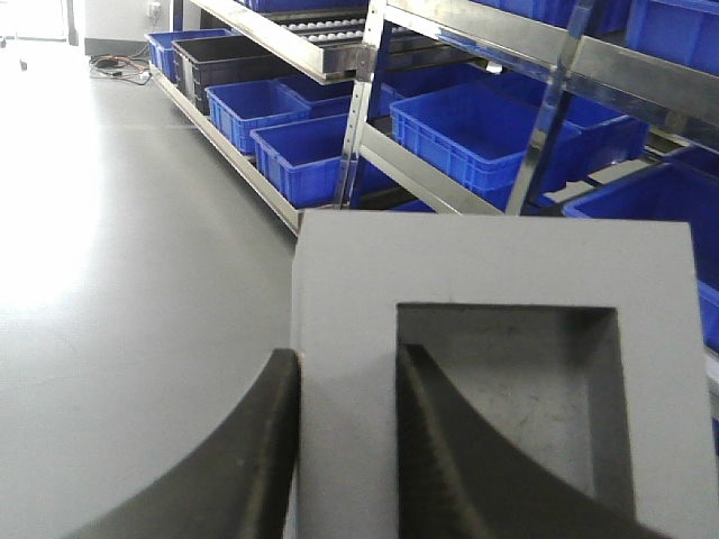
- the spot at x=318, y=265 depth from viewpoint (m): 0.120
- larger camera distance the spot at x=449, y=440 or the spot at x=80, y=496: spot at x=80, y=496
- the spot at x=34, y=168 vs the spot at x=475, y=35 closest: spot at x=475, y=35
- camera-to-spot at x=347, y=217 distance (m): 0.122
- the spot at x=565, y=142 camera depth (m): 1.374
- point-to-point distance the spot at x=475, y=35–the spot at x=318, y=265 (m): 1.295
